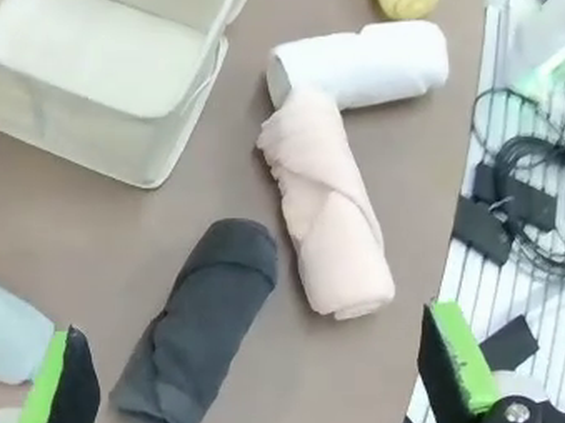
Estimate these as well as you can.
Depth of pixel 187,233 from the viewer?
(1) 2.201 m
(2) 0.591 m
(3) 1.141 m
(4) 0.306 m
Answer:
(2) 0.591 m
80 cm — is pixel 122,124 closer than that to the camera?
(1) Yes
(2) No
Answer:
(1) Yes
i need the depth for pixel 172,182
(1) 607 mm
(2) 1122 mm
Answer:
(1) 607 mm
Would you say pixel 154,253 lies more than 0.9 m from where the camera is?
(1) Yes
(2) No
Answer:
(2) No
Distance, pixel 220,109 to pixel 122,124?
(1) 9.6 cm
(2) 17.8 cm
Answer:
(2) 17.8 cm
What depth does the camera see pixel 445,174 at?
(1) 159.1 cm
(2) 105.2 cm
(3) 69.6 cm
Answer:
(3) 69.6 cm
